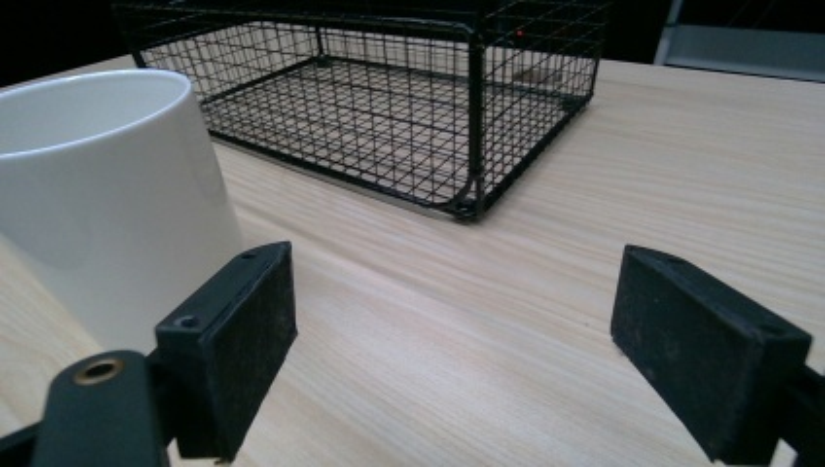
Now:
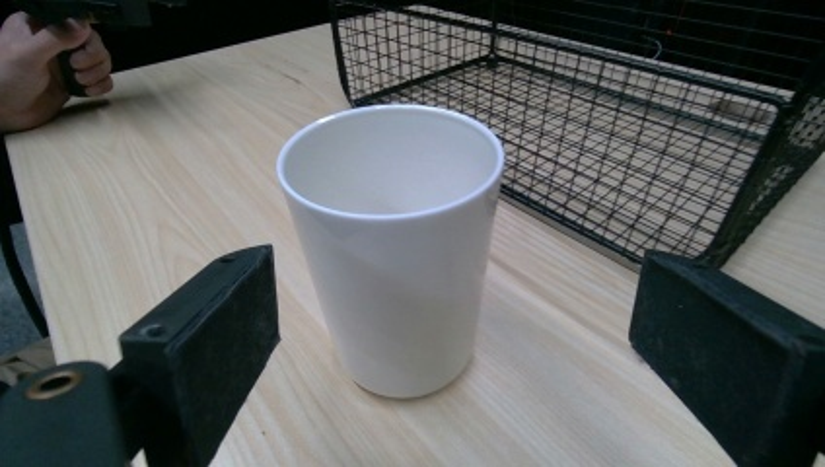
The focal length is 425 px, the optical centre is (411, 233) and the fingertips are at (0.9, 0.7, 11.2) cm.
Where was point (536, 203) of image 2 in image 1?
[340, 173]
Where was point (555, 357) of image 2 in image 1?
[347, 304]
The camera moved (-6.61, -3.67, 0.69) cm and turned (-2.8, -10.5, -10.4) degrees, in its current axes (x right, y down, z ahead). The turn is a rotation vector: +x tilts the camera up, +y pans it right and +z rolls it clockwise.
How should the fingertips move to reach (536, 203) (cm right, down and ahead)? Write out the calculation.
Match in image 1: (340, 173)
Lens distortion: small
With the camera's turn undone = (340, 173) rotated by (2.8, 10.5, 10.4) degrees = (432, 148)
Parallax in x = 432 - 536 = -104 px
Pixels from centre = 432 - 411 = 21 px
Depth = (focal length * move right - pixels from centre * move ahead) / parallax = (425 * (-6.61) - 21 * 0.69) / (-104) = (-2809.25 - 14.49) / (-104) = -2823.74 / (-104) = 27.2 cm
Right of the camera = (x - centre x) * depth / focal length = (536 - 411) * 27.2 / 425 = 8.0 cm
Down from the camera = (y - centre y) * depth / focal length = (203 - 233) * 27.2 / 425 = -1.9 cm
From the fingertips = (right, down, depth) - fingertips = (8.0, -1.9, 27.2) - (0.9, 0.7, 11.2) = (7.1, -2.6, 16.0) cm
Between the fingers? no
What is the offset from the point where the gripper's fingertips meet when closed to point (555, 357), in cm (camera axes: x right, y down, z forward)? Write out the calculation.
Match in image 1: (347, 304)
Lens distortion: small
With the camera's turn undone = (347, 304) rotated by (2.8, 10.5, 10.4) degrees = (415, 277)
Parallax in x = 415 - 555 = -140 px
Pixels from centre = 415 - 411 = 4 px
Depth = (focal length * move right - pixels from centre * move ahead) / parallax = (425 * (-6.61) - 4 * 0.69) / (-140) = (-2809.25 - 2.76) / (-140) = -2812.01 / (-140) = 20.1 cm
Right of the camera = (x - centre x) * depth / focal length = (555 - 411) * 20.1 / 425 = 6.8 cm
Down from the camera = (y - centre y) * depth / focal length = (357 - 233) * 20.1 / 425 = 5.9 cm
From the fingertips = (right, down, depth) - fingertips = (6.8, 5.9, 20.1) - (0.9, 0.7, 11.2) = (5.9, 5.2, 8.9) cm
Between the fingers? no
